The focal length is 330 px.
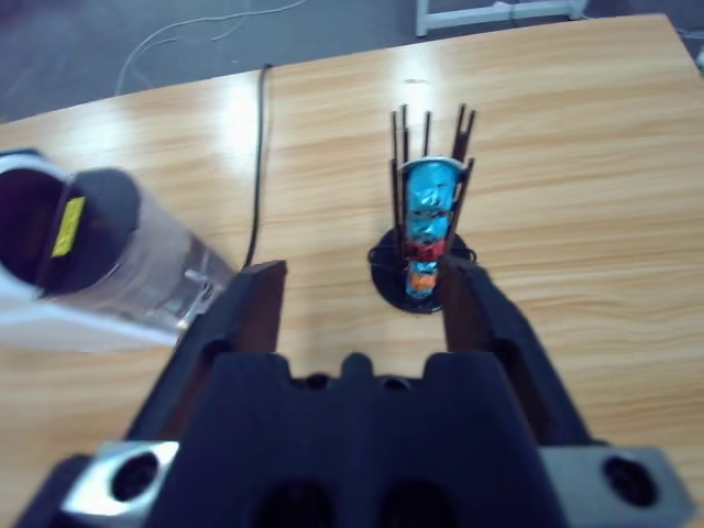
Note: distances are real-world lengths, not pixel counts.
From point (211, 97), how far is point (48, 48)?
8.305 ft

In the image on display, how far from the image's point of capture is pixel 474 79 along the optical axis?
449 millimetres

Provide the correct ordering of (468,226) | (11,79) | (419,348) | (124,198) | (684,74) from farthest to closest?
1. (11,79)
2. (684,74)
3. (468,226)
4. (419,348)
5. (124,198)

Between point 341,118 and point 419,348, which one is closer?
point 419,348

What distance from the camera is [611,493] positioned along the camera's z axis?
0.043 meters

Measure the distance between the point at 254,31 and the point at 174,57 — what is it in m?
0.452

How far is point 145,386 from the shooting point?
1.193ft

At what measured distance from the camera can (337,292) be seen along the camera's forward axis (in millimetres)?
372

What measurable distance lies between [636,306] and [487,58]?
1.236 feet

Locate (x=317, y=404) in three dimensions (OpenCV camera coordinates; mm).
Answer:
(-7, 20, 51)

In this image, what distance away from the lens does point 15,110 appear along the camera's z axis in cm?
178.2

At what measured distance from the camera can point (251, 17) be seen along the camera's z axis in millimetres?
1739

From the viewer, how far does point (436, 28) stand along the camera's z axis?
4.903ft

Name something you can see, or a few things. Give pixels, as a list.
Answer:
- black wire capsule rack [397,288]

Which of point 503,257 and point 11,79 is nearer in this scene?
point 503,257

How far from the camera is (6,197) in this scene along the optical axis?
22.5cm

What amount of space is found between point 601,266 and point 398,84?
352mm

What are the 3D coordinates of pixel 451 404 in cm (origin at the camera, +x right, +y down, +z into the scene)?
(1.4, 2.0, 5.1)
